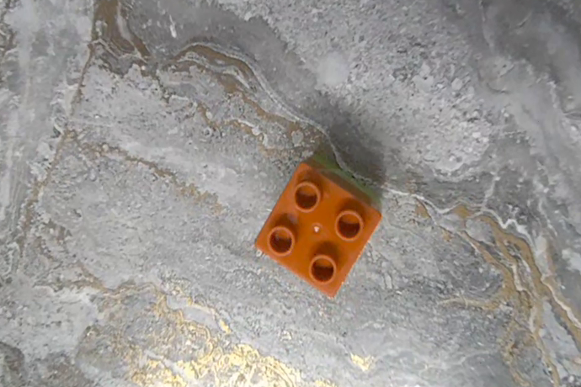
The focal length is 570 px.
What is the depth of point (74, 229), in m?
0.242
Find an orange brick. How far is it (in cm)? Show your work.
Location: (322, 222)
Endpoints: (292, 272), (346, 181)
Span in the image = sqrt((346 - 292)**2 + (272 - 181)**2) = 106 px
True span ~ 3.3 cm
Distance = focal length * true span / span in the image = 570 * 3.3 / 106 = 17.7 cm
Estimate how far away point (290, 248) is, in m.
0.184
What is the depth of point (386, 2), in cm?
21.3
